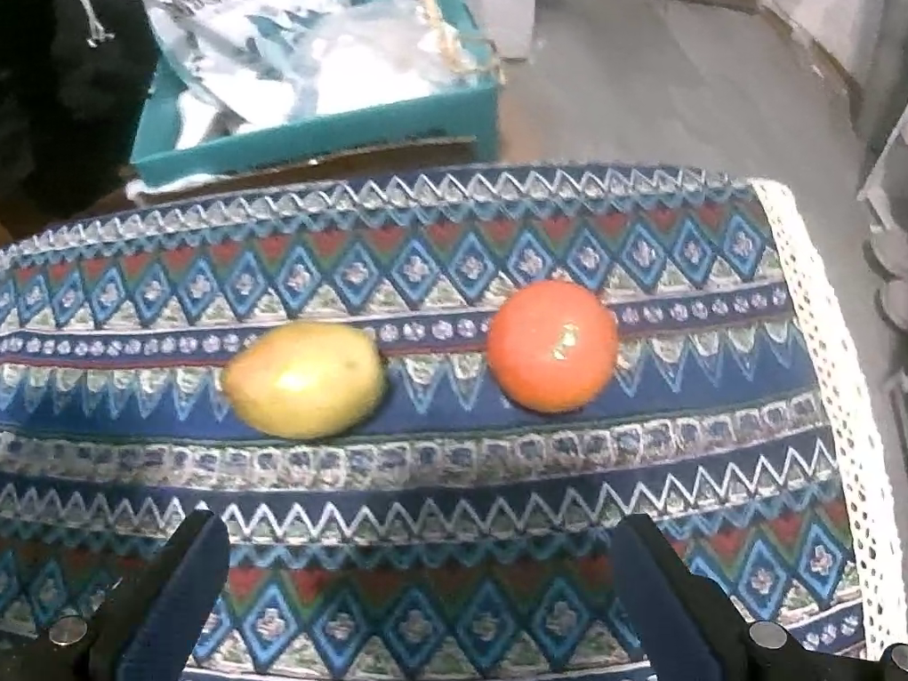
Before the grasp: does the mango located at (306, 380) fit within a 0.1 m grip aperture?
Yes.
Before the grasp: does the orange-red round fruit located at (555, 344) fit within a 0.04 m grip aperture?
No.
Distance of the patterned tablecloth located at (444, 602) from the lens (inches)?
9.8 in.
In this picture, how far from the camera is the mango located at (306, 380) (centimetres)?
25.2 cm.
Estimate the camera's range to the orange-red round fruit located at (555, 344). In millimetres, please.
251 mm.
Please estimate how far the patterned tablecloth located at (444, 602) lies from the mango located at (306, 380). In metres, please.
0.125 m.
